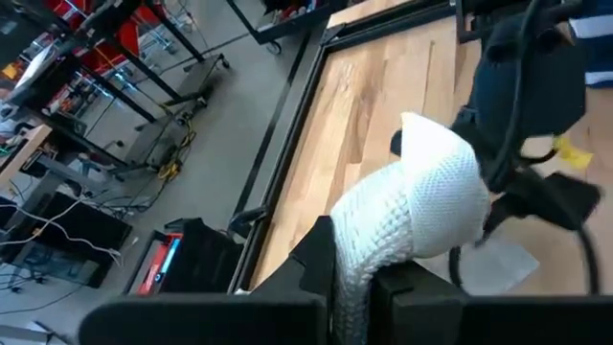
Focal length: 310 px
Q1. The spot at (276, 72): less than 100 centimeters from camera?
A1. no

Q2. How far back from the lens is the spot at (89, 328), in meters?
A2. Close to 0.036 meters.

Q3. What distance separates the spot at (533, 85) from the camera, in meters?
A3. The camera is 0.198 meters from the spot at (533, 85).

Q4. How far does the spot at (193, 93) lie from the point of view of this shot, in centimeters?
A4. 279.3 centimeters or so.

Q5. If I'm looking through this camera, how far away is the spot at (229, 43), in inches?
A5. Depth: 131.0 inches.

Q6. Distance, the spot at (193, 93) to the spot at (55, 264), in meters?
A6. Looks like 1.661 meters.

